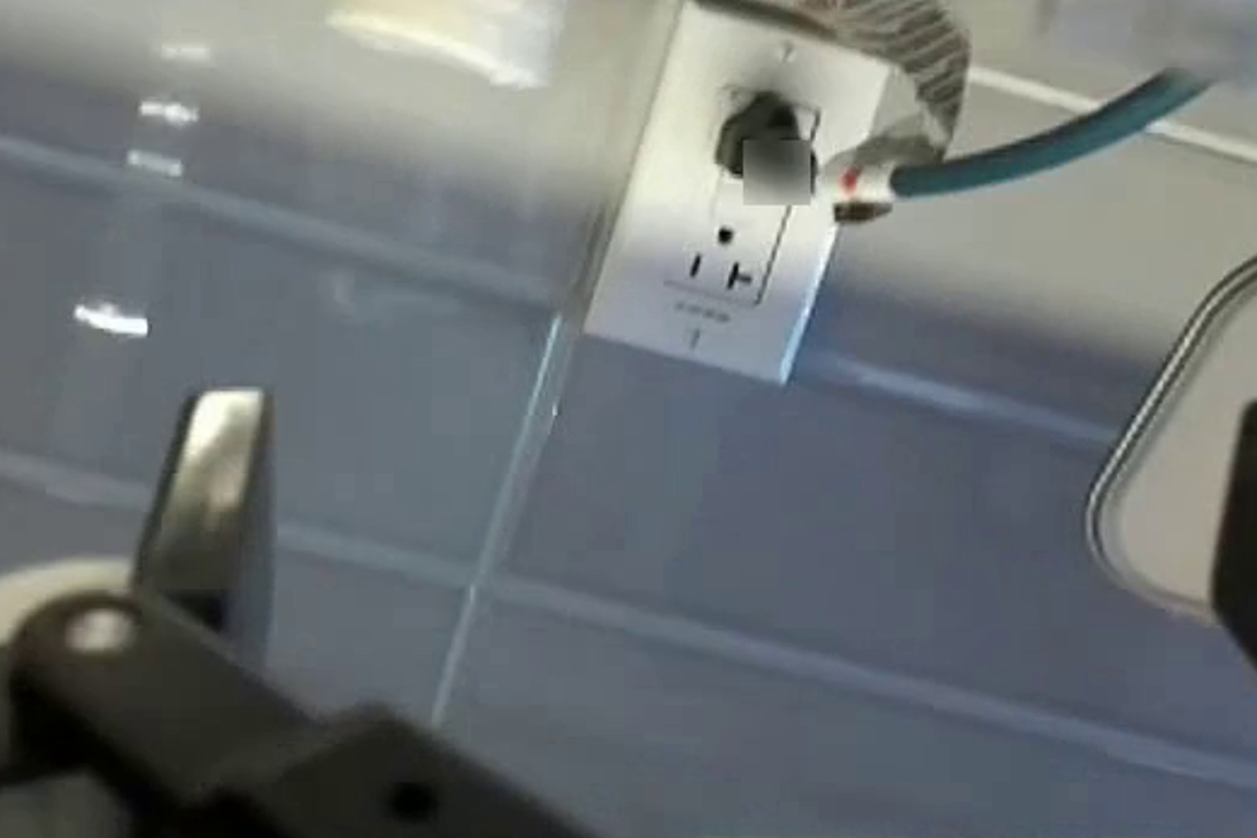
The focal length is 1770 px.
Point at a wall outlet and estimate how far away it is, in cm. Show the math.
Location: (710, 276)
Opposite edges: (634, 159), (833, 225)
Apparent size = sqrt((833 - 634)^2 + (225 - 159)^2) = 210 px
Physical size: about 6.6 cm
Distance from the camera = focal length * physical size / apparent size = 1770 * 6.6 / 210 = 55.6 cm
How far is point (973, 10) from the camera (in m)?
0.550
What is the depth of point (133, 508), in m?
0.573
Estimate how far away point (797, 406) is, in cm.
57.6
